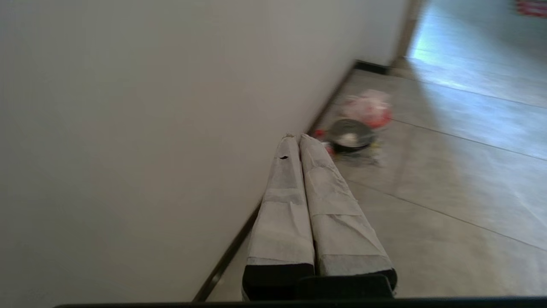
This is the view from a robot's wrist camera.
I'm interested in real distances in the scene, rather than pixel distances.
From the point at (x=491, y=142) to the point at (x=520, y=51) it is 936 millimeters.
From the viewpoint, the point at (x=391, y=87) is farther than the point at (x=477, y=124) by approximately 231 millimeters.
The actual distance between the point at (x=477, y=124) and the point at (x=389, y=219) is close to 668 millimeters.
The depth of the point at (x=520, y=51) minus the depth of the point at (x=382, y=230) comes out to 750 millimeters.
